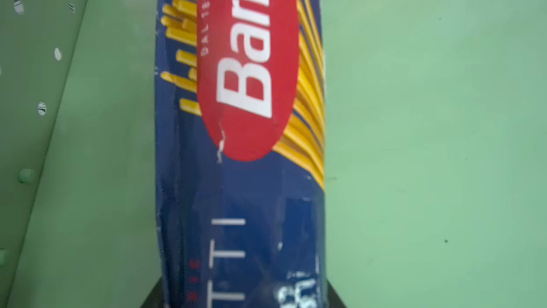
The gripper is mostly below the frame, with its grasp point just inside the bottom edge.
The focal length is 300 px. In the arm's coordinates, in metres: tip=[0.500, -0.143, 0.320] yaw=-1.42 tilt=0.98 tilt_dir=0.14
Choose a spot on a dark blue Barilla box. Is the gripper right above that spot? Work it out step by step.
Dark blue Barilla box: pixel (242, 96)
Spot straight below the gripper: (240, 295)
Error right in the image ≈ 0.000 m
Error up in the image ≈ 0.036 m
Image right, in the arm's axes = (cos(yaw), sin(yaw)) = (cos(-1.42), sin(-1.42)) = (0.150, -0.989)
Image up, in the arm's axes = (-sin(yaw), cos(yaw)) = (0.989, 0.150)
Move = error right × image right + error up × image up = 0.000 × (0.150, -0.989) + 0.036 × (0.989, 0.150) = (0.036, 0.005) m
Goal = tip + move = (0.500, -0.143) + (0.036, 0.005) = (0.536, -0.138) m
Distance to move = √(0.036² + 0.005²) = 0.036 m
Lined up (within 0.02 m)? 0.036 ≥ 0.02, so no
